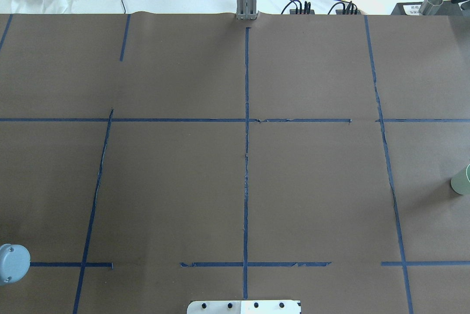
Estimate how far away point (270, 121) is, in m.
0.896
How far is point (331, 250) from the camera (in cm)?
76.9
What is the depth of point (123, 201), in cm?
81.1
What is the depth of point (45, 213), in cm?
79.2
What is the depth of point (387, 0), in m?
1.202
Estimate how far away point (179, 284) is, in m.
0.740
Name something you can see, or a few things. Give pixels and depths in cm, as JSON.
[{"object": "aluminium frame post", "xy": [246, 9], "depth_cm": 99.1}, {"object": "silver metal cup", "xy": [428, 7], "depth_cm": 107.7}]
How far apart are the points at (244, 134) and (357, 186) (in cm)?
34.5
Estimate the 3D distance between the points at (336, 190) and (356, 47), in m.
0.490
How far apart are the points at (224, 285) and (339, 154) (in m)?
0.463
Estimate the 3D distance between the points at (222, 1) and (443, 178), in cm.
99.9
